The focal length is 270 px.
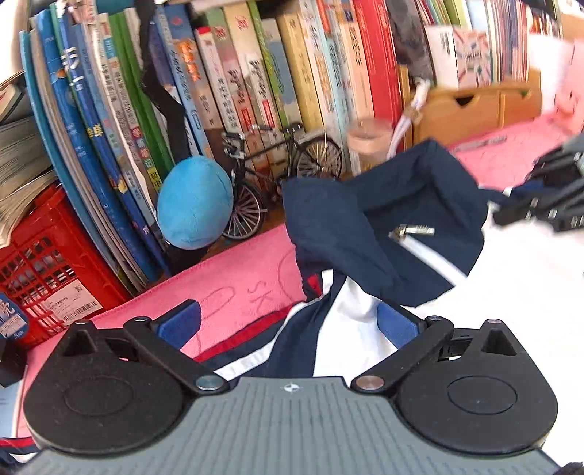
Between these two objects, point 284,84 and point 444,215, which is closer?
point 444,215

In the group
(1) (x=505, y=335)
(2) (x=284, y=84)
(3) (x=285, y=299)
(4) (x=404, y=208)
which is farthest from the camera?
(2) (x=284, y=84)

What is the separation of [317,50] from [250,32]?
7.8 centimetres

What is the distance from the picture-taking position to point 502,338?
0.229ft

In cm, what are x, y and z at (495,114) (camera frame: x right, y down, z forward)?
(35.5, -21.2, 33.8)

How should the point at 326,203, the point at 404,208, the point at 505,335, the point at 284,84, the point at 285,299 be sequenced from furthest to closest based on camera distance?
the point at 284,84 > the point at 404,208 > the point at 285,299 > the point at 326,203 > the point at 505,335

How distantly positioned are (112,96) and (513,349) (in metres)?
0.28

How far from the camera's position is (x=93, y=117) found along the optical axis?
0.16 metres

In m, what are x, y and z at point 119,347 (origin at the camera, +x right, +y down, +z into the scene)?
(-0.061, 0.039, 0.077)

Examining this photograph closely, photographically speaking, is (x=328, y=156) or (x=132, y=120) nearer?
(x=132, y=120)

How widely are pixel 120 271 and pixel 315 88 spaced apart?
0.28m

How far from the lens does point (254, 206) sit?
0.872 ft

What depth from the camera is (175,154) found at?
20.9 cm

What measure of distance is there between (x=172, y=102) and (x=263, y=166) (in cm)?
11.4

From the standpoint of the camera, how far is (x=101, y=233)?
0.658 feet

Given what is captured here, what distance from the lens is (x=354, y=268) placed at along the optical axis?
15.9cm

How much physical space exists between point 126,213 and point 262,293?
0.14 m

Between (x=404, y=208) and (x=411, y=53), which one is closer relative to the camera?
(x=404, y=208)

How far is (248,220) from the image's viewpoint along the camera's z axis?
0.27 metres

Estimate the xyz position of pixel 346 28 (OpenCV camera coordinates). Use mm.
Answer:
(62, -234, 237)

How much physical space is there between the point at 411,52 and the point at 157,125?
32.5 cm

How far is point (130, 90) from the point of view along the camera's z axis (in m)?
0.17

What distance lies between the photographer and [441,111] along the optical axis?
0.29 metres
